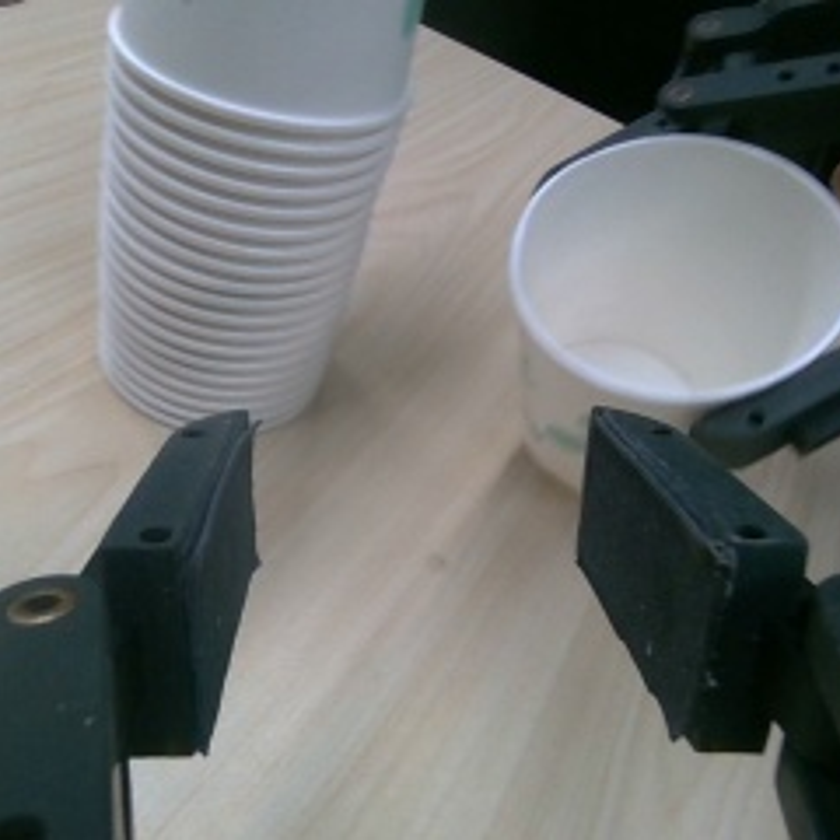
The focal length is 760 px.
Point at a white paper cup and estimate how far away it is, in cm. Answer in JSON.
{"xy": [684, 243], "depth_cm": 19.2}
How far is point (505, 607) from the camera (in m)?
0.213
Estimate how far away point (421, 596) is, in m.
0.208
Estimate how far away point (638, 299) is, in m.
0.203
